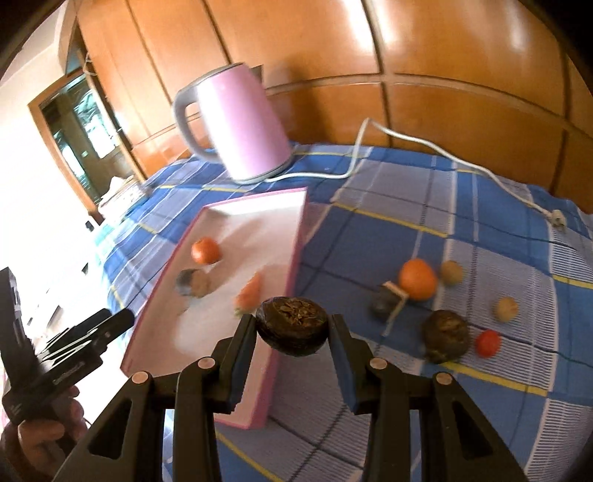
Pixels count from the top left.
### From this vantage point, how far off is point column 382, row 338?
18.6 cm

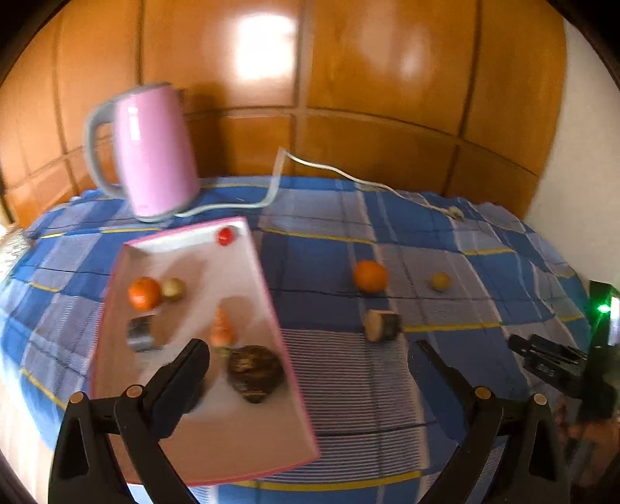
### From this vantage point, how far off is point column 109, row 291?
20.8 cm

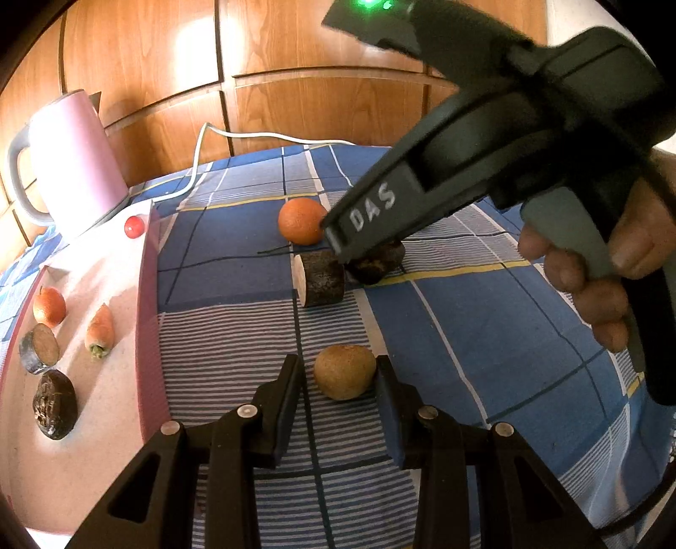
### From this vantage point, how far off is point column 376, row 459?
9.0 cm

